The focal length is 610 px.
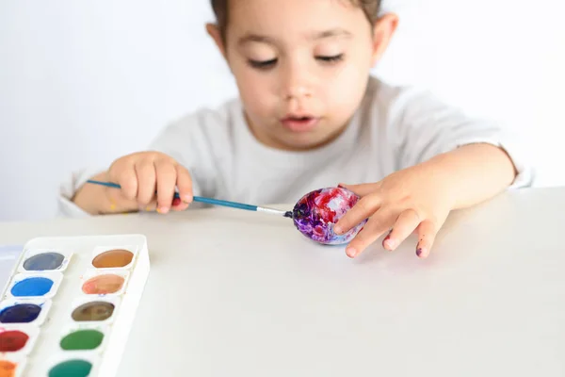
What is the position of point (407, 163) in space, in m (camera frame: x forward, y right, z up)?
(0.86, 0.17, 0.03)

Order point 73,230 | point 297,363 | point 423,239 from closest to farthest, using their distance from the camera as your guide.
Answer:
point 297,363 → point 423,239 → point 73,230

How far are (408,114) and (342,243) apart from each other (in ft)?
1.31

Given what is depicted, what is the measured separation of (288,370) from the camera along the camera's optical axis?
1.25 ft

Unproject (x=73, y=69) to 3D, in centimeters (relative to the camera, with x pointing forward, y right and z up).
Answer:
(115, -39, 22)

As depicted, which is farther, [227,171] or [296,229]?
[227,171]

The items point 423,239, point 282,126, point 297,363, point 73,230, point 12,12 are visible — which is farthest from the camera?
point 12,12

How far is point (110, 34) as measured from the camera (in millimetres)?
1118

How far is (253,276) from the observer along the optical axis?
1.60ft

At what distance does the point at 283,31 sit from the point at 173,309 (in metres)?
0.38

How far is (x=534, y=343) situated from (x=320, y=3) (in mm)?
464

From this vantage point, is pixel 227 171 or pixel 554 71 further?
pixel 554 71

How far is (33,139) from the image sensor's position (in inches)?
47.0

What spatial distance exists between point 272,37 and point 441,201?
0.97 feet

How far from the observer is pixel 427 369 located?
374 mm

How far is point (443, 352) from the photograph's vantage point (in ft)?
1.27

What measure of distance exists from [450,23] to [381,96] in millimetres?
330

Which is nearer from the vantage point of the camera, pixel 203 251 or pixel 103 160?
pixel 203 251

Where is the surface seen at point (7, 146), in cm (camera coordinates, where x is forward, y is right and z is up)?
(119, -53, 8)

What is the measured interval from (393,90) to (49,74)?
0.65 metres

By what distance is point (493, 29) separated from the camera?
3.73 ft

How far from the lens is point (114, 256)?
1.58 feet

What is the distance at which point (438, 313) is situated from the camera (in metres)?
0.43
